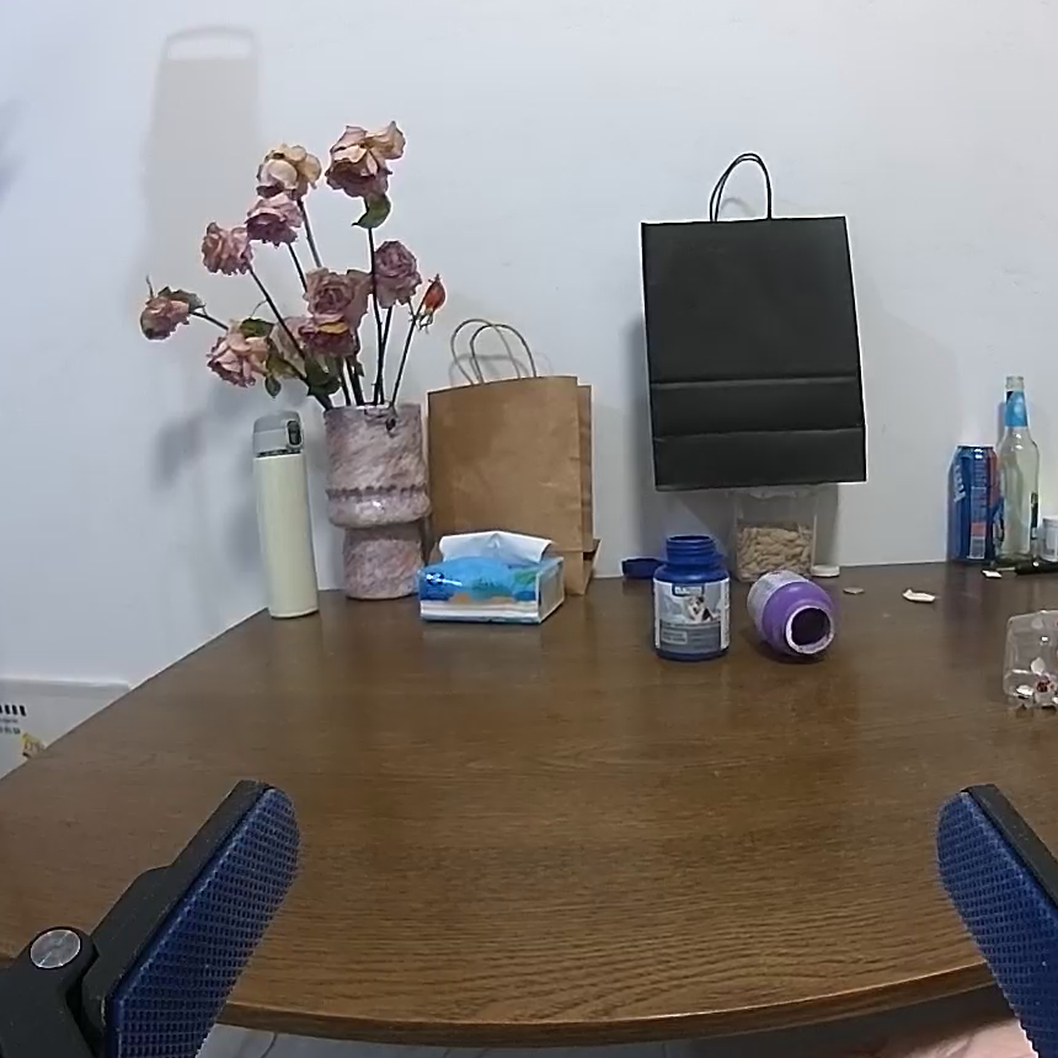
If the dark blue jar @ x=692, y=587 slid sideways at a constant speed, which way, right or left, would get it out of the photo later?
left

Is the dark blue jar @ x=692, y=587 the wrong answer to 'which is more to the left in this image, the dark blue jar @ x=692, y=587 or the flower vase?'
yes

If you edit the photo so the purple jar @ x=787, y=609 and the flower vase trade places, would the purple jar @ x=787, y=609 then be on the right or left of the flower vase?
left

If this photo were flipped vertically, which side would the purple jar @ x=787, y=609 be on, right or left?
right

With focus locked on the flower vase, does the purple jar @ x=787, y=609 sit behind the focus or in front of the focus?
in front of the focus

